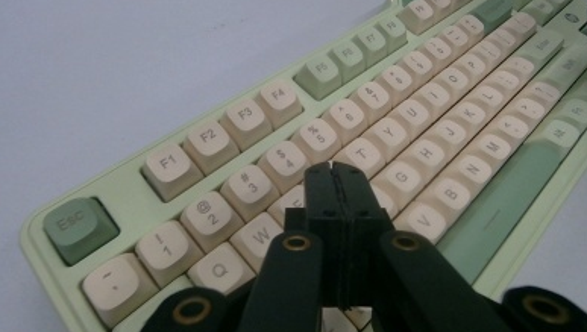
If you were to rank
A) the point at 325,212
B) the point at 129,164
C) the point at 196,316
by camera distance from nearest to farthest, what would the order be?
1. the point at 196,316
2. the point at 325,212
3. the point at 129,164

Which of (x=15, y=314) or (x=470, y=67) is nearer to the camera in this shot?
(x=15, y=314)

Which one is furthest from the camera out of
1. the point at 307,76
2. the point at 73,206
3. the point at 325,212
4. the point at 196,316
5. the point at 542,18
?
the point at 542,18

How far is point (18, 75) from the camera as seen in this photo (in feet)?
0.664

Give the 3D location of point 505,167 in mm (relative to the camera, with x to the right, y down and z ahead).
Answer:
(100, 1, 154)

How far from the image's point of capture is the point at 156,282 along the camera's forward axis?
0.375ft

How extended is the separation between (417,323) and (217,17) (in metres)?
0.248

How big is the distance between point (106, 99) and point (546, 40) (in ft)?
0.890

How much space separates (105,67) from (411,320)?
8.96 inches

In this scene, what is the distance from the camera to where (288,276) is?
6.0 cm

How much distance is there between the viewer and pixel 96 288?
0.105 m

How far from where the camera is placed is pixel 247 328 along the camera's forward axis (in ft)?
0.166

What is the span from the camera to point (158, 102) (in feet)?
0.645

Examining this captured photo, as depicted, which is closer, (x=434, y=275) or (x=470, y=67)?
(x=434, y=275)

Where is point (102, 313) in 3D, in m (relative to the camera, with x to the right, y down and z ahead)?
(-0.061, 0.047, 0.103)

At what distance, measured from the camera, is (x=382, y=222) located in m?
0.075

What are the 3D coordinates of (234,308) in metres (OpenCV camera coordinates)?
(-0.011, 0.027, 0.062)

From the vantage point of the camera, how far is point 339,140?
0.148 m

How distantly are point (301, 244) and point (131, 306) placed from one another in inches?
2.84

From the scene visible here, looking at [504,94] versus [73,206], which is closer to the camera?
[73,206]

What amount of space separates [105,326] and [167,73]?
6.03 inches

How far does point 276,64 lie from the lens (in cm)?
22.0
